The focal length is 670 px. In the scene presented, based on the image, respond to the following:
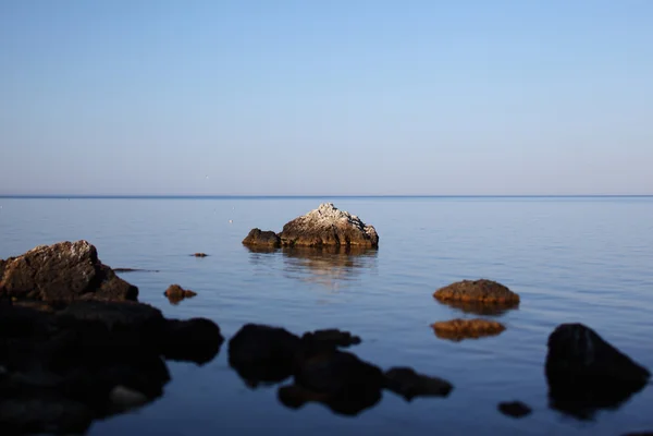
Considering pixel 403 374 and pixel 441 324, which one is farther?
pixel 441 324

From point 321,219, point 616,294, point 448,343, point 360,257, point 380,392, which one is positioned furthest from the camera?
point 321,219

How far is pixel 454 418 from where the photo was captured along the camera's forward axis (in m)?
13.7

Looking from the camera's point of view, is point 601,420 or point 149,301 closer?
point 601,420

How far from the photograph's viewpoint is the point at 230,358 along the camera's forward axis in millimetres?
17797

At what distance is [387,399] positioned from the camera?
48.0 feet

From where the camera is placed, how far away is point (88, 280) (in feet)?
84.1

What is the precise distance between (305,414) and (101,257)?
32220mm

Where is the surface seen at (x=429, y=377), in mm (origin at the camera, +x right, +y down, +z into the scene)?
(2412, 3740, 15688)

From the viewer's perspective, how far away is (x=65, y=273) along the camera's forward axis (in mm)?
26172

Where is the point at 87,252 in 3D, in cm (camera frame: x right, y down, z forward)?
(-941, 135, 2634)

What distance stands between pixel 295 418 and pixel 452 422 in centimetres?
317

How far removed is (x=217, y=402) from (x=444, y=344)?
7.81 m

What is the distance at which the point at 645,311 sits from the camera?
25.3 meters

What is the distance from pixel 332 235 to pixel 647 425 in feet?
137

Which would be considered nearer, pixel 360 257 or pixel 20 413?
pixel 20 413

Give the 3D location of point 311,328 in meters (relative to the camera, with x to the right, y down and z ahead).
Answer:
(-0.48, 3.64, 22.06)

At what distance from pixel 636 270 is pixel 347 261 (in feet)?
56.2

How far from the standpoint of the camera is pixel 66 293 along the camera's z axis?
83.9 feet

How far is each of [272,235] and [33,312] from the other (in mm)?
35180

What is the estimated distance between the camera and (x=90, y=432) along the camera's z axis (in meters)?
12.6

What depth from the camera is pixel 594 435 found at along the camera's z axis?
12.8 metres

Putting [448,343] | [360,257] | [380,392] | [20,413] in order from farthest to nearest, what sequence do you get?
[360,257] → [448,343] → [380,392] → [20,413]
